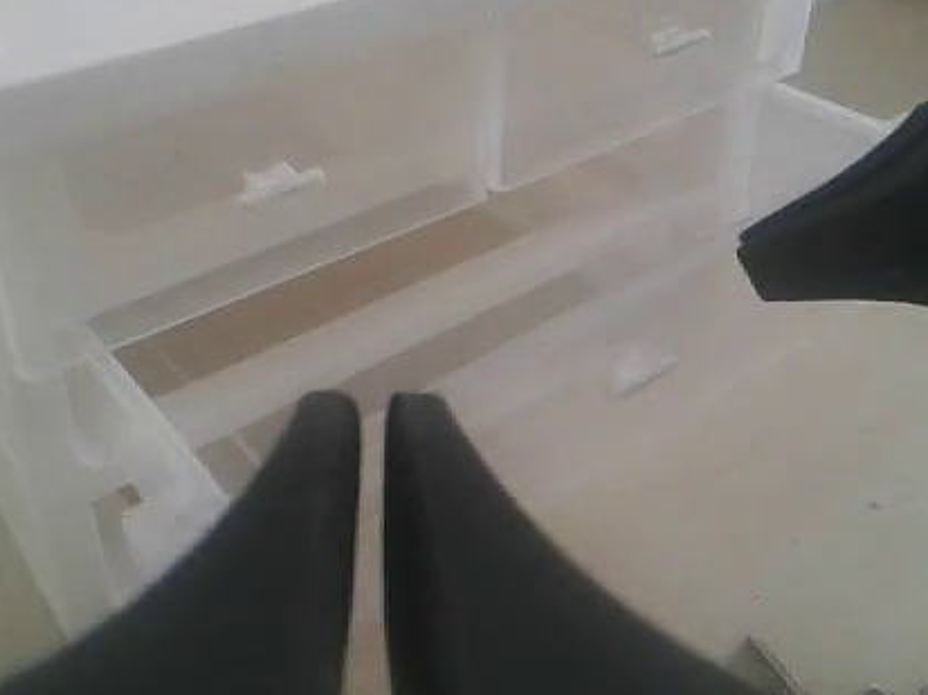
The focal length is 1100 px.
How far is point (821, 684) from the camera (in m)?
0.389
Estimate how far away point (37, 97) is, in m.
0.287
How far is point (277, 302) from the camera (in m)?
0.422
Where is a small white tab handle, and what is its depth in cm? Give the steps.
Position in the image: (273, 183)
Endpoints: (243, 191), (320, 166)
Apparent size = sqrt((320 - 243)**2 + (191 - 166)**2) = 81 px
Physical size ~ 2.7 cm
Depth = focal length * physical size / apparent size = 1100 * 2.7 / 81 = 36.7 cm
